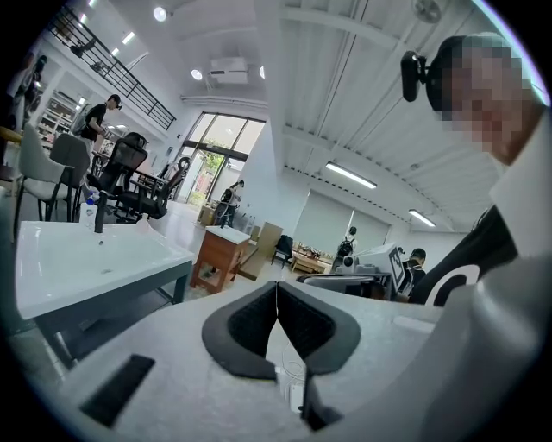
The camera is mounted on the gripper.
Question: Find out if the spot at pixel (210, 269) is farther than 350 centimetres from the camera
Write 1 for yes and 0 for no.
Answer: 0

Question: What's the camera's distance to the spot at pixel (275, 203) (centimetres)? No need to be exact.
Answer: 422 centimetres

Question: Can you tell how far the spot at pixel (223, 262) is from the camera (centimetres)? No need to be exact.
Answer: 133 centimetres

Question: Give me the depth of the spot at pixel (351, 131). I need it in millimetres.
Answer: 1766 millimetres

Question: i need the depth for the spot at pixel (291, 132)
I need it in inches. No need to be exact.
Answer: 89 inches

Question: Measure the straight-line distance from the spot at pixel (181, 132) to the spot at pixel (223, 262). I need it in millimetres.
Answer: 6720 millimetres

